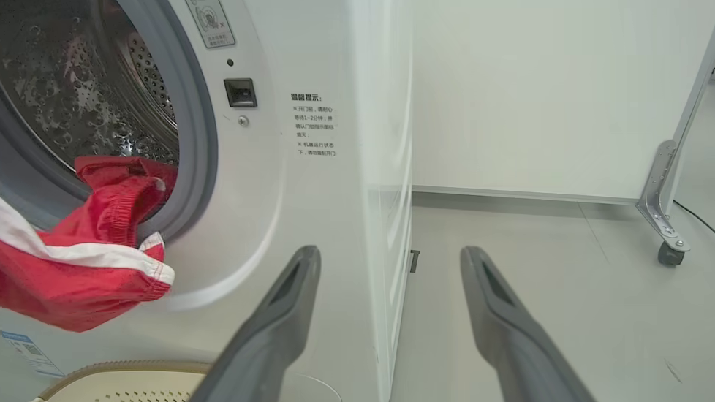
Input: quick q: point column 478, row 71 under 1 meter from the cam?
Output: Yep
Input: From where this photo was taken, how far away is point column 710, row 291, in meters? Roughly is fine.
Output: Around 0.64 meters
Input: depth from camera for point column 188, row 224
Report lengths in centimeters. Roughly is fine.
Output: Around 35 centimeters
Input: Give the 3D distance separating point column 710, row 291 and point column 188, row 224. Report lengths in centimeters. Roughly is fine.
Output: Around 93 centimeters
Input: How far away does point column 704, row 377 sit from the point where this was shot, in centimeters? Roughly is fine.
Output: Around 48 centimeters
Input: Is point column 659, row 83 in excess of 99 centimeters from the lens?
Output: Nope
